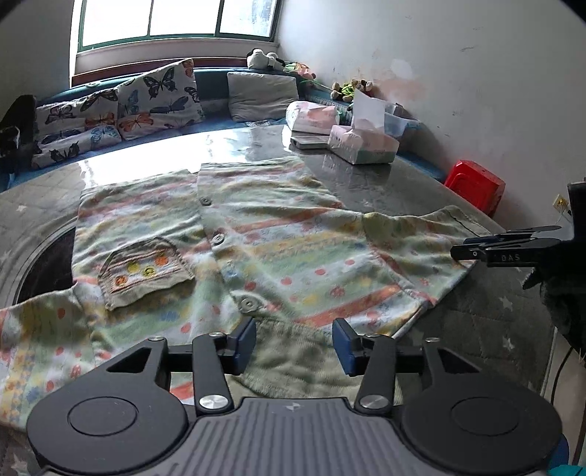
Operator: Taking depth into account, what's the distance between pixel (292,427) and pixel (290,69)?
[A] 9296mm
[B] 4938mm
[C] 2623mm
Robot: C
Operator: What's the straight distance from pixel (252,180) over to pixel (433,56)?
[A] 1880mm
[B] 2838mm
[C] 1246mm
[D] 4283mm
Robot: A
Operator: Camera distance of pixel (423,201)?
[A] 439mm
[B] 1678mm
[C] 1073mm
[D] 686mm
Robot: A
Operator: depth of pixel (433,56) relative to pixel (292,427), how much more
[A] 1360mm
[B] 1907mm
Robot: A
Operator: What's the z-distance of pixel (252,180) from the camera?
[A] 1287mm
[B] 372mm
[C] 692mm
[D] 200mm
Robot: B
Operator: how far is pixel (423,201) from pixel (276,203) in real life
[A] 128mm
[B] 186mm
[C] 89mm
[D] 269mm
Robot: D
